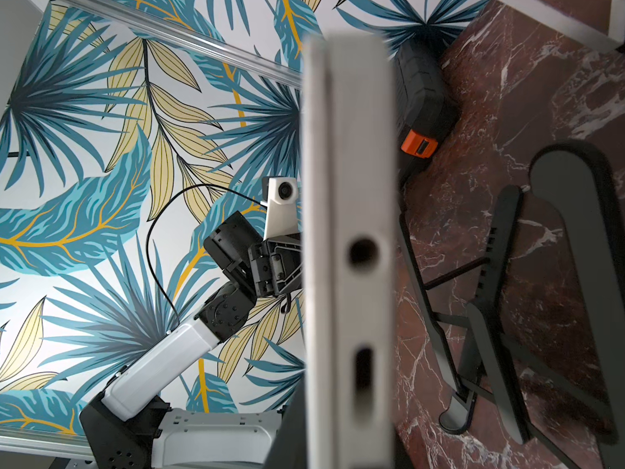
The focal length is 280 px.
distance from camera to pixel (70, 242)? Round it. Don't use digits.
seventy-six centimetres

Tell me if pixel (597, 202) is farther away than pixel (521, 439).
no

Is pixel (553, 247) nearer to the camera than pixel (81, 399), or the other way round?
pixel (553, 247)

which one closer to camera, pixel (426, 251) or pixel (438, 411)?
pixel (438, 411)

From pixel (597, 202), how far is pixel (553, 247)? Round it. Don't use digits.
eighteen centimetres

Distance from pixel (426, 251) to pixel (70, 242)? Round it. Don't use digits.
eighty-five centimetres

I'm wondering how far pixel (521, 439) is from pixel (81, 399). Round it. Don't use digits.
ninety-six centimetres

